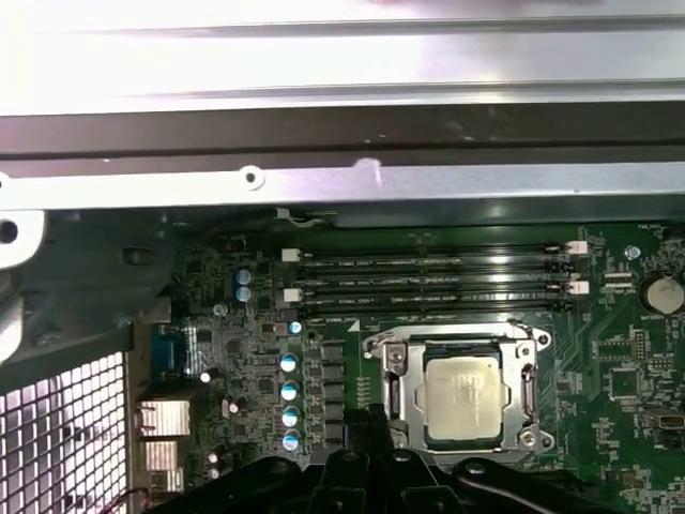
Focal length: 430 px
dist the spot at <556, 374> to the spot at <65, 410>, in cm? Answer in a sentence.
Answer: The Euclidean distance from the spot at <556, 374> to the spot at <65, 410> measures 23.1 cm.
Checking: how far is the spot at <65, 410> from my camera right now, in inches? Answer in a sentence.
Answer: Looking through the camera, the spot at <65, 410> is about 6.0 in away.
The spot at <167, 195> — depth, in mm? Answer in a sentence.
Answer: From where the picture was taken, the spot at <167, 195> is about 83 mm away.
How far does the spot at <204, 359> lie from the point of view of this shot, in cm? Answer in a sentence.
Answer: The distance from the camera to the spot at <204, 359> is 22.9 cm.
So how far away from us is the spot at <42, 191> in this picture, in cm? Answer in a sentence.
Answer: The spot at <42, 191> lies at roughly 8.3 cm from the camera.
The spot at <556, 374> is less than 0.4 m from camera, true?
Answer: Yes.
